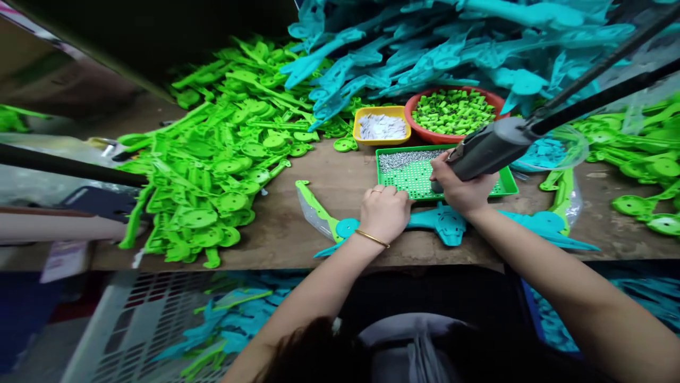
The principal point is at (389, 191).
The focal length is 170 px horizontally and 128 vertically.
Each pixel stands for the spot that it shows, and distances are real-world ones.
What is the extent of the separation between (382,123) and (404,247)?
347 millimetres

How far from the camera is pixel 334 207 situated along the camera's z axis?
1.158ft

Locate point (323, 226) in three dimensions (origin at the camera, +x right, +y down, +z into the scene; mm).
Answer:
(-119, 83, 308)

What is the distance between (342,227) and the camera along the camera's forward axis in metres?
0.30

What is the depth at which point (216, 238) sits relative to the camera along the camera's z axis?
0.989ft

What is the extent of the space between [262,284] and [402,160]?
0.87 meters

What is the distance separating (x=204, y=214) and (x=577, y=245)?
621 millimetres

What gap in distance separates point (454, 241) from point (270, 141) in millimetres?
450

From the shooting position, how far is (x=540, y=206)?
0.33 meters

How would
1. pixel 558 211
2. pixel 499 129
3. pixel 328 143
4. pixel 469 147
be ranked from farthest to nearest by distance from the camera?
pixel 328 143 → pixel 558 211 → pixel 469 147 → pixel 499 129

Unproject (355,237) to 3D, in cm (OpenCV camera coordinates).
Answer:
(-4.8, 8.6, 24.1)

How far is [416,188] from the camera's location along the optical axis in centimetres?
33.8

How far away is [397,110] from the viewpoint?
0.39 metres

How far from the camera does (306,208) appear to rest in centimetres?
32.6

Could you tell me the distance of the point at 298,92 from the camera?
1.330 feet

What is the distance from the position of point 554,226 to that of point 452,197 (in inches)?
8.22

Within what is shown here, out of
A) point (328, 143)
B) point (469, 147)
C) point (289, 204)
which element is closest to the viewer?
point (469, 147)

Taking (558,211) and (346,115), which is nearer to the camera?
(558,211)

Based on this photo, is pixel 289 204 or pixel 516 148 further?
pixel 289 204

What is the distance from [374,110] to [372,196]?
0.915 ft

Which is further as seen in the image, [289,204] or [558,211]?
[289,204]

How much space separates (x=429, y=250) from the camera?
11.87 inches

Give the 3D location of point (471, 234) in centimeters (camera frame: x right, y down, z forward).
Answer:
(14.9, 10.4, 31.2)
